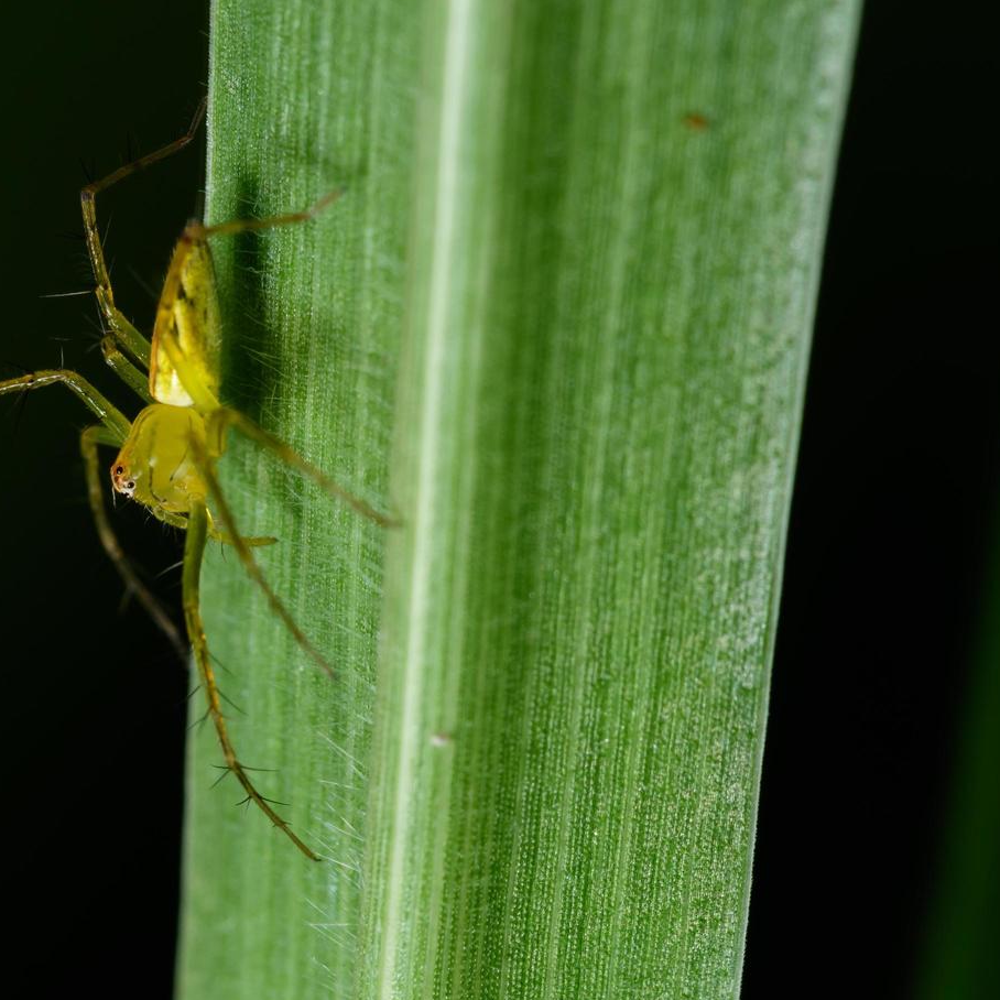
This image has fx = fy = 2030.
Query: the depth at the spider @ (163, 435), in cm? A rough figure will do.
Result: Roughly 5 centimetres from the viewpoint.
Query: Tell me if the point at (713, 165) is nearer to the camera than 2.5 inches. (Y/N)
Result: Y
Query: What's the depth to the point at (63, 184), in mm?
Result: Looks like 65 millimetres.
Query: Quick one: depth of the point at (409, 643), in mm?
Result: Depth: 36 millimetres.
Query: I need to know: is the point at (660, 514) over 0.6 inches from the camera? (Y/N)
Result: Y
